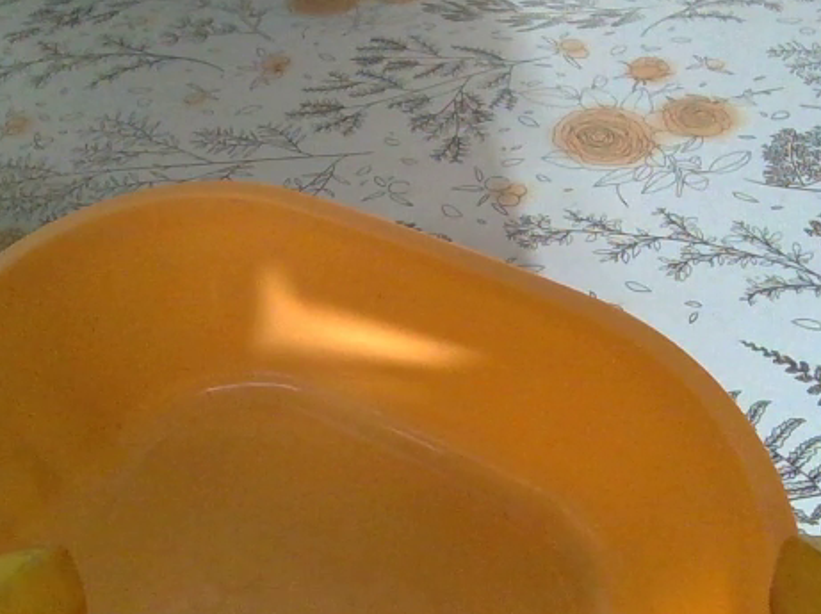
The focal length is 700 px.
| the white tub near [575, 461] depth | No white tub visible. |
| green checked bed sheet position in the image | Not in frame. |
